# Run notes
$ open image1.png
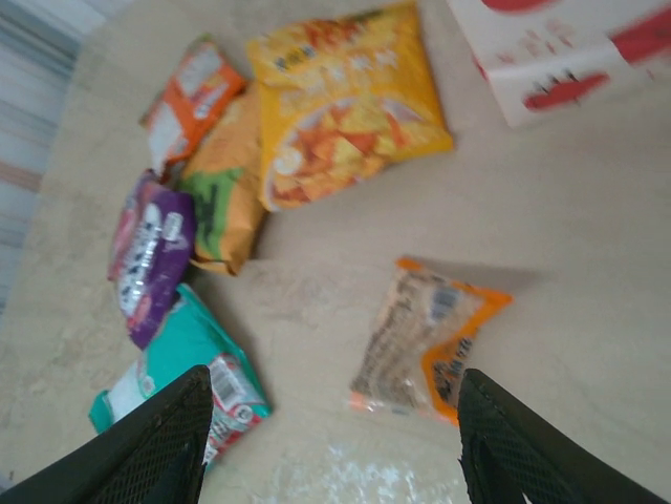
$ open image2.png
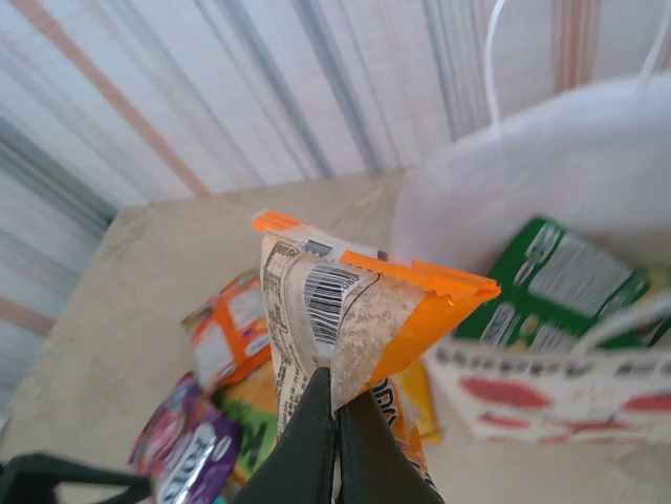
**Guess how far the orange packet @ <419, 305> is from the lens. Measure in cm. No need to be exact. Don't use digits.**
Eight centimetres.

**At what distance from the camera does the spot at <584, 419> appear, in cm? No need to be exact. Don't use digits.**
Twenty-five centimetres.

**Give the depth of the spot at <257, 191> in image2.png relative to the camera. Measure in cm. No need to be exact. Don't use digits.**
Seventy-four centimetres.

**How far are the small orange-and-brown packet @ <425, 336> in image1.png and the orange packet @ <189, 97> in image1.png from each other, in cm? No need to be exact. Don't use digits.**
Thirty-three centimetres.

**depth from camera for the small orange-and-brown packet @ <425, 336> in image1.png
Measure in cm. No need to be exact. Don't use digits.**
Twenty-two centimetres.

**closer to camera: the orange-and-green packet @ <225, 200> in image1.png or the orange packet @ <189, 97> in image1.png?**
The orange-and-green packet.

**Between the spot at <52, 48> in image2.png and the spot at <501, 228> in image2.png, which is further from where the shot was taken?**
The spot at <52, 48> in image2.png.

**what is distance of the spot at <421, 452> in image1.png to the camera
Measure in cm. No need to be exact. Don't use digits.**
Twenty-three centimetres.

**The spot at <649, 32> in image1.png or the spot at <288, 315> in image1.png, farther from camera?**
The spot at <288, 315> in image1.png.

